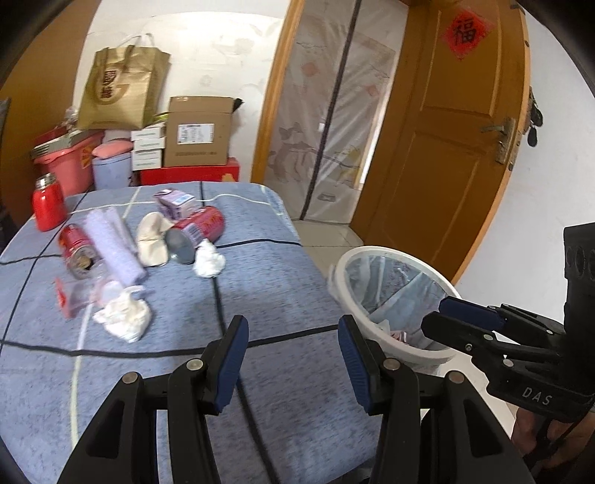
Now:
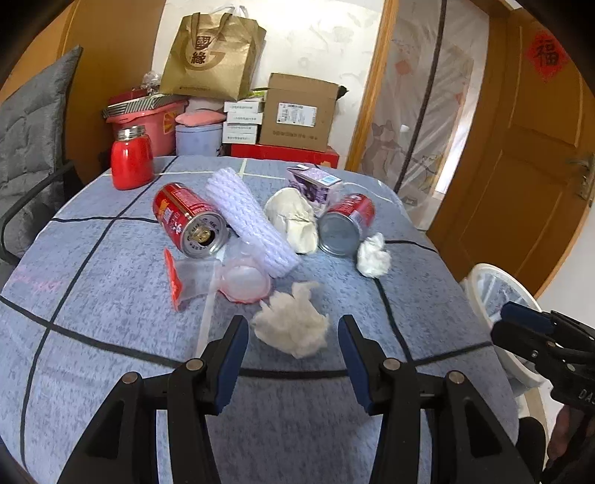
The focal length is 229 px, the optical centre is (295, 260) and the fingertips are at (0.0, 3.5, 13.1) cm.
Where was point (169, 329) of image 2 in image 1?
[66, 331]
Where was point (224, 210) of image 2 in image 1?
[94, 242]
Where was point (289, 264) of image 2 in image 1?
[132, 276]
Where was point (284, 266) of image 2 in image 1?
[128, 278]
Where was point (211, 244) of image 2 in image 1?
[91, 268]
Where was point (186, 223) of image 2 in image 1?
[71, 255]
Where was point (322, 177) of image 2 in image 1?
[177, 197]
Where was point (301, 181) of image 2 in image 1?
[163, 204]
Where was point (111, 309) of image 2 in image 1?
[35, 324]
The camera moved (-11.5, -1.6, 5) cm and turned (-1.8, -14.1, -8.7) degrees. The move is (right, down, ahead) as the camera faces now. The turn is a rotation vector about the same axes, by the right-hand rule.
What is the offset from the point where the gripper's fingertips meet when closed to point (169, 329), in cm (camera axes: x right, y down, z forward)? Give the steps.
In image 1: (66, 331)
Lens distortion: too large to triangulate
Depth ≈ 14.4 cm
Right of the camera ≈ -9.2 cm
Down from the camera ≈ 5.0 cm
Offset = (right, down, depth) − fingertips = (-9.2, 5.0, 14.4) − (0.0, 3.5, 13.1) = (-9.2, 1.5, 1.3) cm
Would the fingertips close on that exact spot? no
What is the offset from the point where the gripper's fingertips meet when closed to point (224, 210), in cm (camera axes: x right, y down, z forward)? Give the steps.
In image 1: (94, 242)
Lens distortion: too large to triangulate
Depth ≈ 19.3 cm
Right of the camera ≈ -6.2 cm
Down from the camera ≈ -4.4 cm
Offset = (right, down, depth) − fingertips = (-6.2, -4.4, 19.3) − (0.0, 3.5, 13.1) = (-6.2, -7.9, 6.2) cm
Would the fingertips close on that exact spot? no
